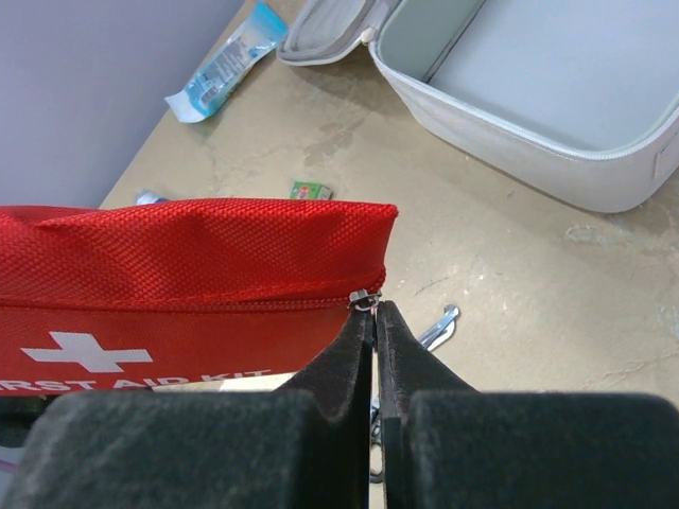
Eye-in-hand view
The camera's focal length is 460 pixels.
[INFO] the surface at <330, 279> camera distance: 124 millimetres
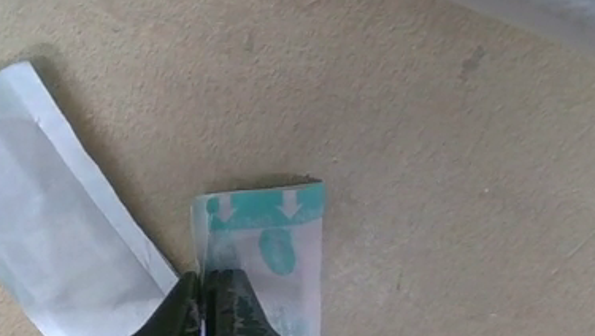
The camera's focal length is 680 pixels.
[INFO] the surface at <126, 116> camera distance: 137 millimetres
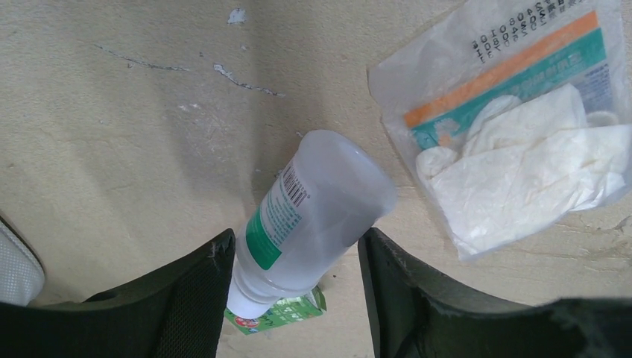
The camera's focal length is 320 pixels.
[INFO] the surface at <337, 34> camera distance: 123 millimetres
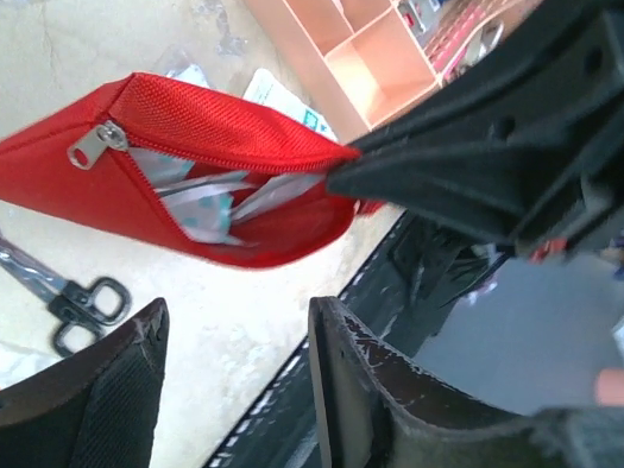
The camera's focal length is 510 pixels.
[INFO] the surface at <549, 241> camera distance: 197 millimetres
